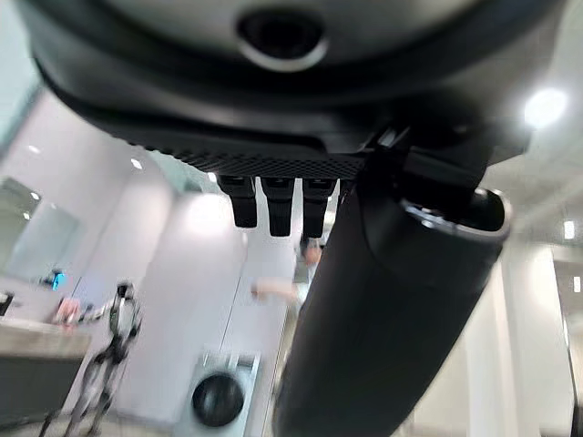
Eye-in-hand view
the camera and pixel (x=420, y=50) less than 6 cm apart?
[A] Yes [B] No
Answer: [A]
the camera and pixel (x=311, y=175) less than 6.5 cm apart?
[A] No [B] Yes
Answer: [A]
the camera and pixel (x=332, y=382) less than 20 cm apart?
[A] Yes [B] No
Answer: [A]
the camera and pixel (x=306, y=47) less than 3 cm apart?
[A] Yes [B] No
Answer: [B]
the camera and pixel (x=413, y=348) less than 10 cm apart?
[A] No [B] Yes
Answer: [B]
the camera and pixel (x=316, y=202) less than 9 cm apart?
[A] No [B] Yes
Answer: [A]
Report the point-to-point distance between pixel (x=429, y=345) and pixel (x=311, y=175).
[A] 3.5 cm [B] 1.2 cm [C] 2.1 cm [D] 5.9 cm
Answer: [D]
Find the real distance, not the image one, between pixel (x=420, y=50) and pixel (x=306, y=47).
[A] 1.9 cm [B] 6.4 cm [C] 3.5 cm [D] 11.6 cm
Answer: [A]
